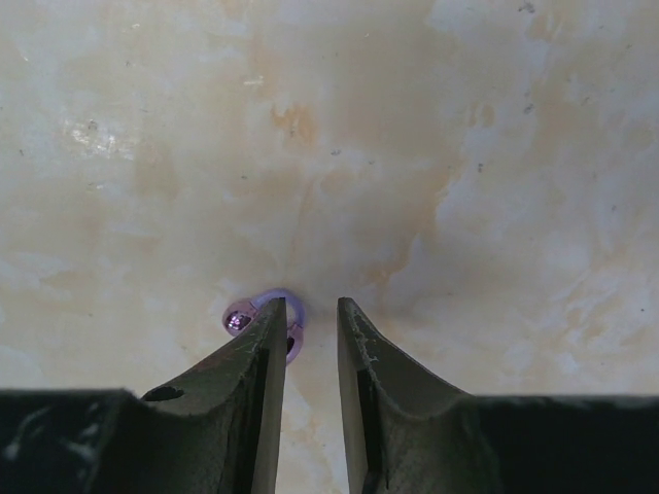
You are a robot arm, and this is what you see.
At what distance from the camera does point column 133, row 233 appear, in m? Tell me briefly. Measured from the camera, point column 133, row 233 is 0.152 m away.
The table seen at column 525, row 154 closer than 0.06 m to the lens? No.
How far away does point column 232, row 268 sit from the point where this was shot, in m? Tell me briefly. From the lens, point column 232, row 268 is about 0.159 m away.
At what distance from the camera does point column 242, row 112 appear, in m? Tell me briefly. Along the camera's viewing axis, point column 242, row 112 is 0.135 m out.
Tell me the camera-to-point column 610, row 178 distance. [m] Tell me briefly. The distance from the camera to point column 610, row 178 is 0.149 m.
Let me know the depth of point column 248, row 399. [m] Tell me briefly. Point column 248, row 399 lies at roughly 0.079 m from the camera.
